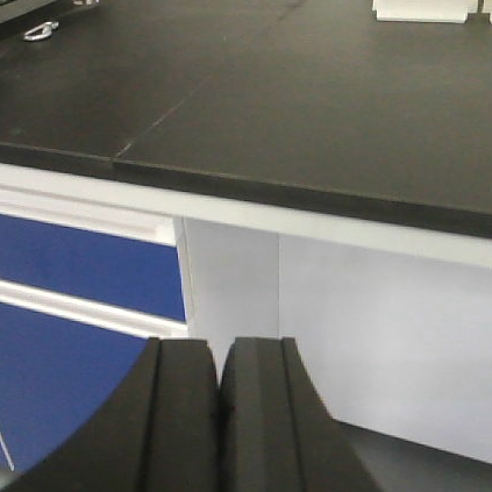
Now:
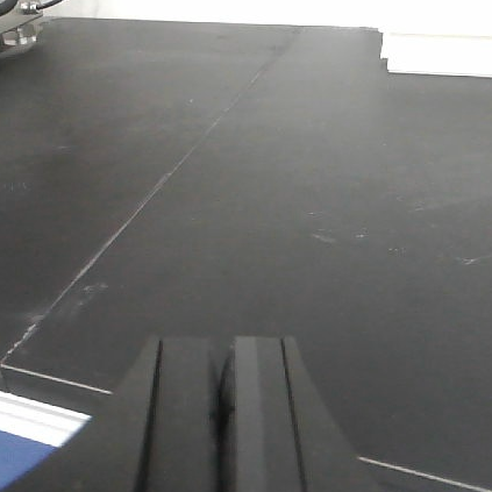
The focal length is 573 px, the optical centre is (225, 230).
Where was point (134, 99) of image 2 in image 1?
[180, 37]
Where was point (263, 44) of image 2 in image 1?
[282, 3]
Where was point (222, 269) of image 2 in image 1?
[244, 121]
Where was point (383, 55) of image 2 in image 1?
[373, 8]
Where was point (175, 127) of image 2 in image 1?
[212, 53]
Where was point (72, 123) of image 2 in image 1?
[136, 51]
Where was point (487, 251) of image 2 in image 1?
[417, 111]
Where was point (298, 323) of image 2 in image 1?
[290, 142]
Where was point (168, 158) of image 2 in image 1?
[207, 69]
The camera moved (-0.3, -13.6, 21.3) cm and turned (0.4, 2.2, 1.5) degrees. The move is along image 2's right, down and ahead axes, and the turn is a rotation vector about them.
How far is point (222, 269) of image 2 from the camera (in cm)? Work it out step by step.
Same point in image 1: (244, 121)
Lens distortion: small
Without the rotation = (244, 121) rotated by (-0.4, -2.2, -1.5) degrees = (219, 125)
Disparity in y = 125 - 269 = -144 px
Pixels from centre = 125 - 230 = -105 px
Depth = (focal length * move down - pixels from centre * move ahead) / disparity = (573 * (-13.6) - (-105) * 21.3) / (-144) = (-7792.8 - (-2236.5)) / (-144) = -5556.3 / (-144) = 38.6 cm
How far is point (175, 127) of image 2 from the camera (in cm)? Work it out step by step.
Same point in image 1: (212, 53)
Lens distortion: small
Without the rotation = (212, 53) rotated by (-0.4, -2.2, -1.5) degrees = (185, 58)
Disparity in y = 58 - 127 = -69 px
Pixels from centre = 58 - 230 = -172 px
Depth = (focal length * move down - pixels from centre * move ahead) / disparity = (573 * (-13.6) - (-172) * 21.3) / (-69) = (-7792.8 - (-3663.6)) / (-69) = -4129.2 / (-69) = 59.8 cm
